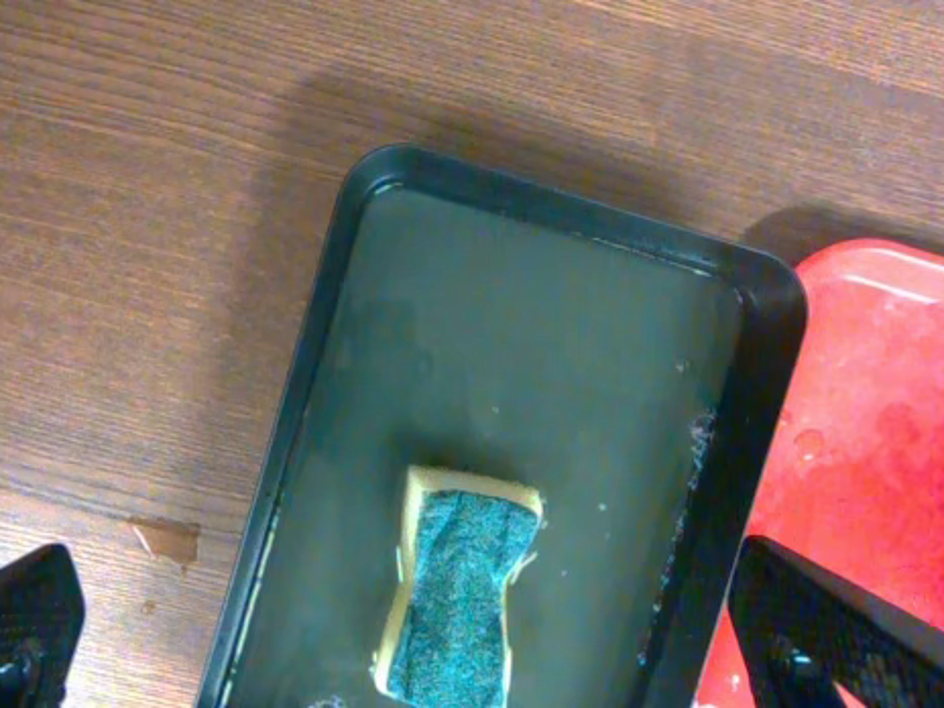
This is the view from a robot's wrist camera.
Please find the distance between the dark tray seen at (715,298) and the gripper's fingertips. In millimetres, please. Digits only.
=> 245
if the hand moves 200 mm straight ahead, does it still fall short of the sponge seen at (442,660)
=> no
left or right of the gripper, the sponge seen at (442,660)?
=> right
